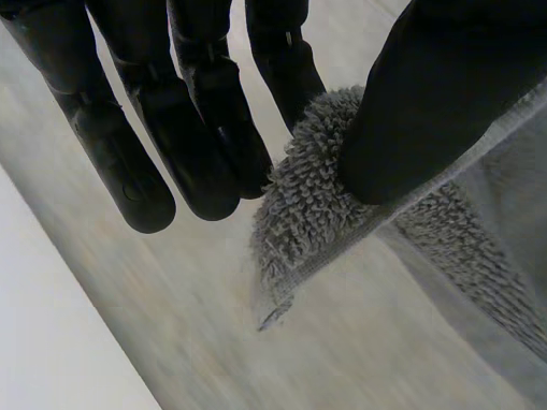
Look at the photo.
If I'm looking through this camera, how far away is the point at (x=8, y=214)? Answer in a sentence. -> That's 601 millimetres.
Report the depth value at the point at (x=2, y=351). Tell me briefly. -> 502 millimetres.
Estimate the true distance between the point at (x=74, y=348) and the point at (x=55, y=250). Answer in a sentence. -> That's roughly 146 millimetres.
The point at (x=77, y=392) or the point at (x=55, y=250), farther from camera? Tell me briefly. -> The point at (x=55, y=250), by depth.
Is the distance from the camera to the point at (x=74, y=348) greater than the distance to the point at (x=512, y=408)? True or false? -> True
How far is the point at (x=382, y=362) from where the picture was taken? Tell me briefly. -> 485 millimetres or so.
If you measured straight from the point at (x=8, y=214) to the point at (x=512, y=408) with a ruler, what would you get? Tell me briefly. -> Roughly 696 millimetres in a straight line.
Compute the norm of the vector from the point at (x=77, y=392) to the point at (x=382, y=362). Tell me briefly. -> Around 373 millimetres.
